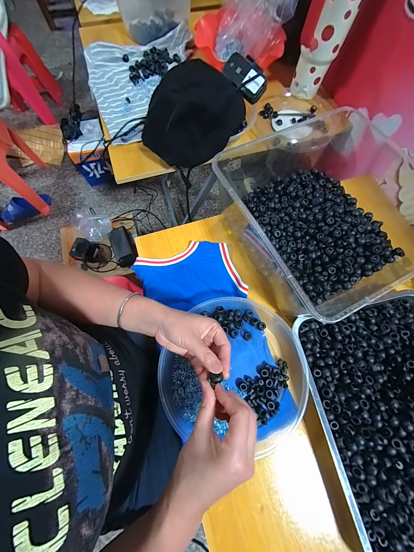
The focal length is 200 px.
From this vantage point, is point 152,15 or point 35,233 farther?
point 35,233

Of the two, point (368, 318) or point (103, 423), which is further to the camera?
point (368, 318)

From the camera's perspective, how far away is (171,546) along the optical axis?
0.634 feet

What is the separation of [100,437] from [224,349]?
0.515 feet

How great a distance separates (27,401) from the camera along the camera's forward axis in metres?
0.171

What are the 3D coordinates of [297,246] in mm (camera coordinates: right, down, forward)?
(179, -59, 400)

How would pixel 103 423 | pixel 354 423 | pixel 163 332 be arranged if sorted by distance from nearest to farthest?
1. pixel 103 423
2. pixel 163 332
3. pixel 354 423

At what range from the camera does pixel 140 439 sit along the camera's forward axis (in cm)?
36.2

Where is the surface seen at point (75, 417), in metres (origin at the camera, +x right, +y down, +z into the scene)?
(-0.123, 0.133, 0.190)

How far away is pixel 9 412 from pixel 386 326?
0.516 metres

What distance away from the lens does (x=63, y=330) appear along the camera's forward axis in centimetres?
21.2

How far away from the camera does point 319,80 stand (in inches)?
22.17

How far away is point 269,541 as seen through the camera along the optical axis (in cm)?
29.0

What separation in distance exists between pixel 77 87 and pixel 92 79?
1.822 m

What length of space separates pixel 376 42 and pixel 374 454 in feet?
2.850

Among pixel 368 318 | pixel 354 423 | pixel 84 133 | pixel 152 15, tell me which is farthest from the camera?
pixel 84 133

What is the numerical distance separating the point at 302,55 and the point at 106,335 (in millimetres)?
821

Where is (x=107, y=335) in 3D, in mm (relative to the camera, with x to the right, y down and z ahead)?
(-170, 101, 347)

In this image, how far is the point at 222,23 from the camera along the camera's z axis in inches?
24.59

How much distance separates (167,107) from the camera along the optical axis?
0.375 meters

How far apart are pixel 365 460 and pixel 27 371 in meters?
0.447

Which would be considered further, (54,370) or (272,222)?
(272,222)

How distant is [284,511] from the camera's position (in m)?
0.301
